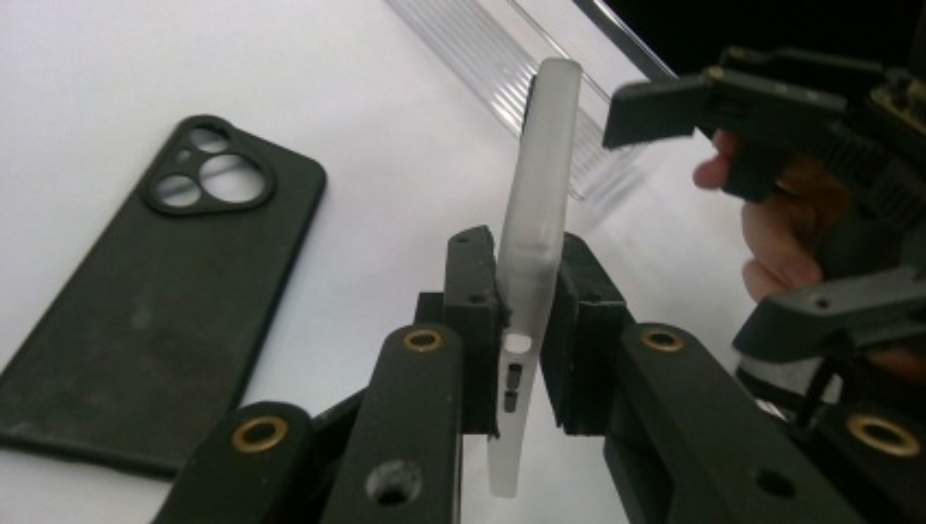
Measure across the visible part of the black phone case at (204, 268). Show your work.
True span ≈ 16.1 cm
Edges: (71, 457), (288, 151)
Span in the image = √((288 - 71)² + (457 - 151)²) = 375 px
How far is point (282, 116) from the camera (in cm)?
27.7
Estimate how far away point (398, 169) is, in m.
0.296
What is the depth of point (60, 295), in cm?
18.1
